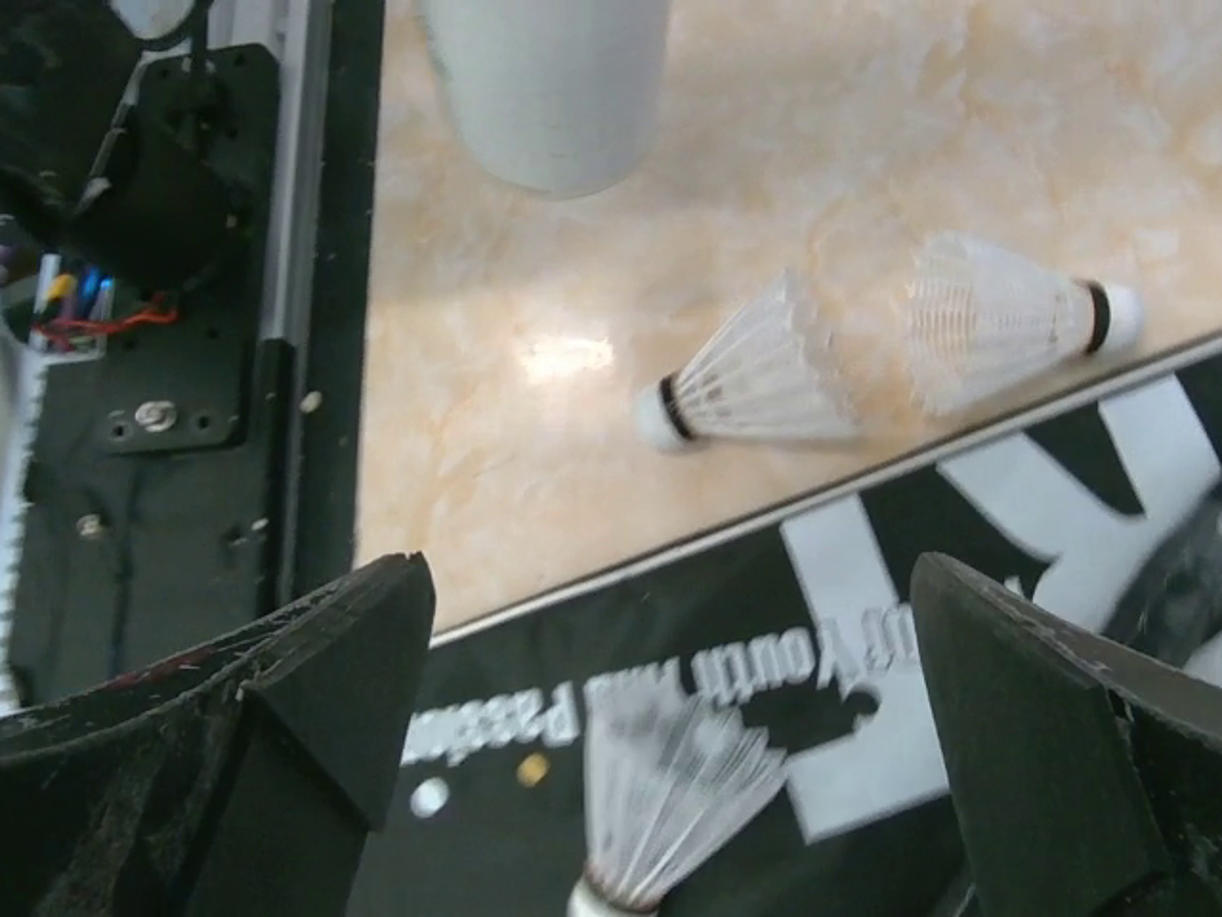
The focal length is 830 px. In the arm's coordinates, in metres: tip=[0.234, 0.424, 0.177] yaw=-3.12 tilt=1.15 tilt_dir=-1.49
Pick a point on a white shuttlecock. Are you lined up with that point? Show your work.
White shuttlecock: pixel (755, 390)
Going straight down, the gripper lands at: (728, 636)
Offset right in the image ≈ 0.012 m
Offset up in the image ≈ 0.080 m
Image right, in the arm's axes = (cos(yaw), sin(yaw)) = (cos(-3.12), sin(-3.12)) = (-1.000, -0.022)
Image up, in the arm's axes = (-sin(yaw), cos(yaw)) = (0.022, -1.000)
Move = offset right × image right + offset up × image up = 0.012 × (-1.000, -0.022) + 0.080 × (0.022, -1.000) = (-0.010, -0.080) m
Goal = tip + move = (0.234, 0.424) + (-0.010, -0.080) = (0.224, 0.344) m
Length of the move = √((-0.010)² + (-0.080)²) = 0.081 m
Lined up (within 0.02 m)? 0.081 ≥ 0.02, so no
